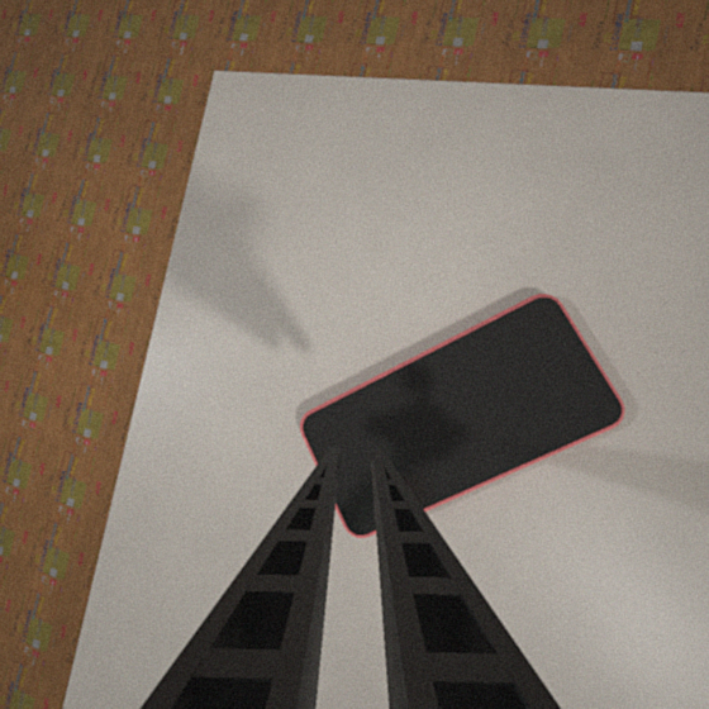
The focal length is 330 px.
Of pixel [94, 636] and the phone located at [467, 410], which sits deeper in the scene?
Pixel [94, 636]

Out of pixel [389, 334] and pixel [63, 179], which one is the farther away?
Pixel [63, 179]

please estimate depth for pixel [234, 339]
7.9 inches

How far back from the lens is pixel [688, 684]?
5.8 inches

